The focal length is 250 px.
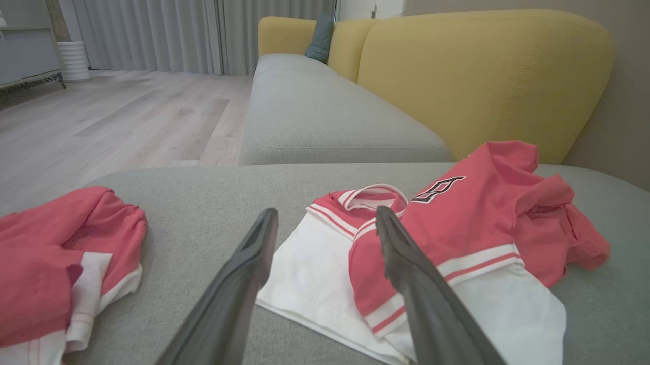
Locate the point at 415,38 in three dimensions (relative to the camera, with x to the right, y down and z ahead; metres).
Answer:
(0.342, -0.590, 0.926)

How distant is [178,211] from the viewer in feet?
0.928

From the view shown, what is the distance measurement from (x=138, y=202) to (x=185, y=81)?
301.1 centimetres

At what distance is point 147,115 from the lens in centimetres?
167.1

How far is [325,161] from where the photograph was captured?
58.9 centimetres

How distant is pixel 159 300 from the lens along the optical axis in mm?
189

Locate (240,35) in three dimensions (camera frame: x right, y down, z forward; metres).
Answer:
(-1.068, -2.013, 3.099)

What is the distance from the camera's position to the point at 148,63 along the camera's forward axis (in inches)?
119.68

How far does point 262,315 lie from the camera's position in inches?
7.35

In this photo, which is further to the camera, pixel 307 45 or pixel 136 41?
pixel 136 41

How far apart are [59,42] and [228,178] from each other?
3.182m

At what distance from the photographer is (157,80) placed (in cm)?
260.9

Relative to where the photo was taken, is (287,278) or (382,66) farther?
(382,66)

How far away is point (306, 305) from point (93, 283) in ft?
0.512

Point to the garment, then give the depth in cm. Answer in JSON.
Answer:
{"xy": [446, 227], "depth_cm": 21.1}

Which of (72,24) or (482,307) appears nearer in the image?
(482,307)

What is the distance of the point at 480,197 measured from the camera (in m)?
0.239

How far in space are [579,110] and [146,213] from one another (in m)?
0.927
